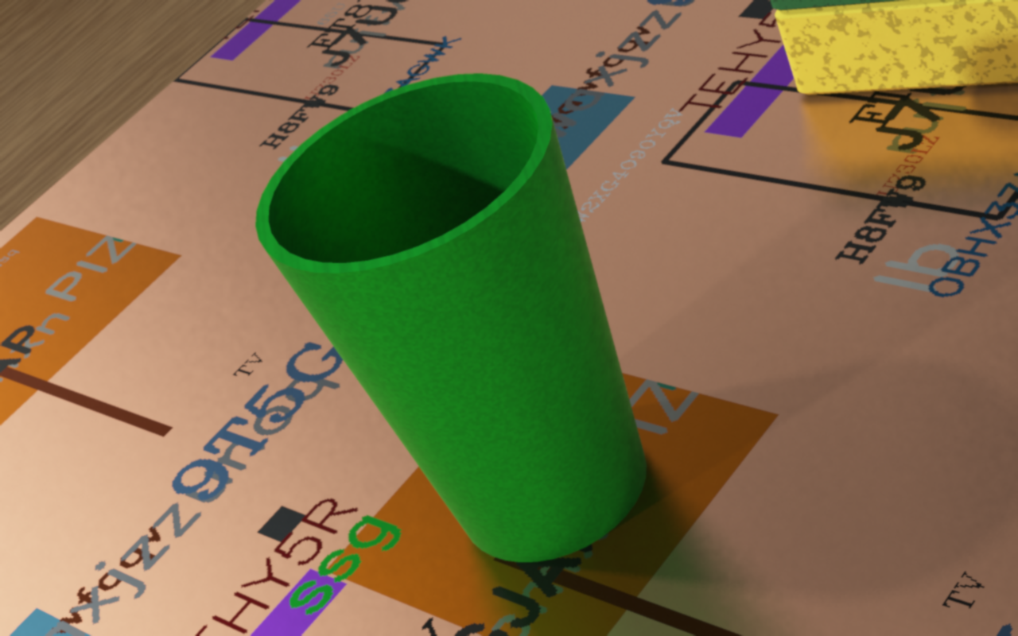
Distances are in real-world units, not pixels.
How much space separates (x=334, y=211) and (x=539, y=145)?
0.061m

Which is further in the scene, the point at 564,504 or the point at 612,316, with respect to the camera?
the point at 612,316

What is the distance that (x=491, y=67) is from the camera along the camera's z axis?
0.614m

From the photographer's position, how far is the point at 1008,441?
1.347 feet

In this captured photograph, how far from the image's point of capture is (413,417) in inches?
15.86

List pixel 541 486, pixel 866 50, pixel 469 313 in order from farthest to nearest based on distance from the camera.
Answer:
pixel 866 50 → pixel 541 486 → pixel 469 313

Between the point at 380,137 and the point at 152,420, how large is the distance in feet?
0.482

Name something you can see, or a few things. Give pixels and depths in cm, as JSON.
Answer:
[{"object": "cup", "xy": [466, 305], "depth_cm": 37.7}]

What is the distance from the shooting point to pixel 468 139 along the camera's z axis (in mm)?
421

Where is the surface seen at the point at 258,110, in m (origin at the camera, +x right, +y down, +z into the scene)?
(-0.086, -0.071, 0.647)

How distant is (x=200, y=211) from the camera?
60.9cm

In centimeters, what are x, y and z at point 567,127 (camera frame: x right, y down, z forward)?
(1.8, -5.8, 57.0)

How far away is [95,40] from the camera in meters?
2.850

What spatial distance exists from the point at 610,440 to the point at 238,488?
0.390ft

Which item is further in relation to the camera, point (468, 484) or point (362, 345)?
point (468, 484)

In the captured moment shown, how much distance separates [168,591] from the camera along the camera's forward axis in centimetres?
47.0

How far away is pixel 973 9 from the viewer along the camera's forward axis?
1.625 feet
